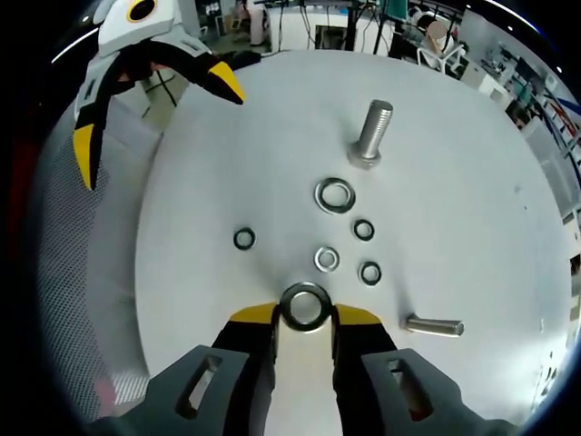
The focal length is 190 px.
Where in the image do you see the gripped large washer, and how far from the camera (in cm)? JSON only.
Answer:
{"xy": [304, 306], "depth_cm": 12.5}

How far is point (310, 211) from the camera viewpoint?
15.4 cm

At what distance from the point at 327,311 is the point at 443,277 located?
109 millimetres

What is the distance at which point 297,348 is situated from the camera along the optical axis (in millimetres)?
114

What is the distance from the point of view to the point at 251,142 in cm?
18.5

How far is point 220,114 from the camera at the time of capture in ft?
0.690

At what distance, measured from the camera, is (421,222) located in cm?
14.8

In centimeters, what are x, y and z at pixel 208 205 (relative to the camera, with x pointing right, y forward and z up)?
(-7.9, 15.8, 1.5)

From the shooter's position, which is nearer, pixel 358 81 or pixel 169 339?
pixel 169 339

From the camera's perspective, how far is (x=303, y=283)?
0.412 ft

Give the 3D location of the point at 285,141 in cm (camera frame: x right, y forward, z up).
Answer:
(-1.2, 18.5, 8.3)

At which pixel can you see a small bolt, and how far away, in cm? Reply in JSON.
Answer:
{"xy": [433, 323], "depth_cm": 8.4}

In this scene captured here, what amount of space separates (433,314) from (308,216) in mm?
136

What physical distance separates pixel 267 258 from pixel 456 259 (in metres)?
0.172

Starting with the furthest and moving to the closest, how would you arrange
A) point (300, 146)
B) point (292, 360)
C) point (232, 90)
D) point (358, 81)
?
point (358, 81) → point (300, 146) → point (232, 90) → point (292, 360)

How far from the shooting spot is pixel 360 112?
0.207m

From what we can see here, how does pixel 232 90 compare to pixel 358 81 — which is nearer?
pixel 232 90

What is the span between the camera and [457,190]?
0.533 ft

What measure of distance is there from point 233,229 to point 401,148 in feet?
0.634
